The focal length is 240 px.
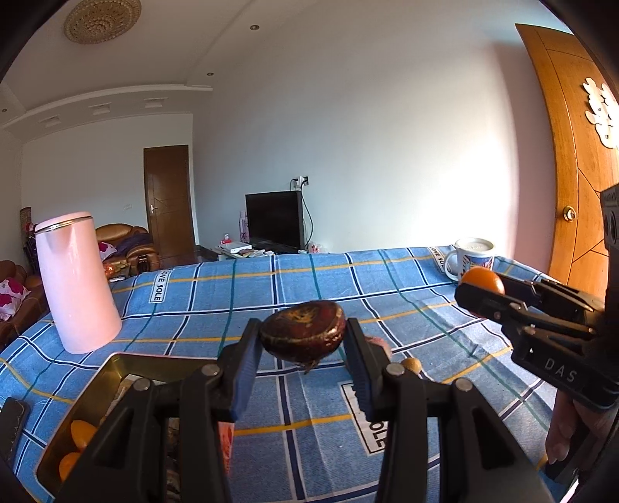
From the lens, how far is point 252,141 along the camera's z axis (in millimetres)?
2189

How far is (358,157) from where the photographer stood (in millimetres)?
1375

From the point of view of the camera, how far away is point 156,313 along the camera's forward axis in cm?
36.4

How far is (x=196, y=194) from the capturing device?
12.695 feet

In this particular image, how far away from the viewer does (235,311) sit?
0.381 m

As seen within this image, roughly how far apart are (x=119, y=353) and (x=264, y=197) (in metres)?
1.851

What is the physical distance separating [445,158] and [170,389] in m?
1.344

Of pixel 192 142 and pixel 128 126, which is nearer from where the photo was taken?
pixel 128 126

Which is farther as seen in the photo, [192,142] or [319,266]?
[192,142]

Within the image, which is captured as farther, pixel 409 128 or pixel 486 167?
pixel 409 128

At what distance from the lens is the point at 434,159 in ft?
3.363

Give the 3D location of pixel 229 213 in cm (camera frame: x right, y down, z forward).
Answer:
(-94.7, -66.8, 292.7)

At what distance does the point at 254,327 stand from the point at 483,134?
4.293ft

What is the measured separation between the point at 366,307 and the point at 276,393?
0.746 feet

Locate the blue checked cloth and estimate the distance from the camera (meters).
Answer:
(310, 279), 0.444 meters

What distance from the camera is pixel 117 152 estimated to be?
273.6cm

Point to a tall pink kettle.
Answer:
(77, 283)

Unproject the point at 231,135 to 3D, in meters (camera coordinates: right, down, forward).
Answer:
(-0.879, -1.592, 2.512)

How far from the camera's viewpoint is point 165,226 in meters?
3.736

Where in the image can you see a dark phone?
(12, 422)
